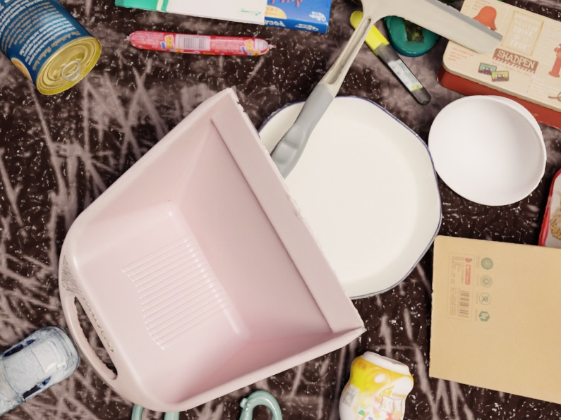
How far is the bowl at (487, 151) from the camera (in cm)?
65.1
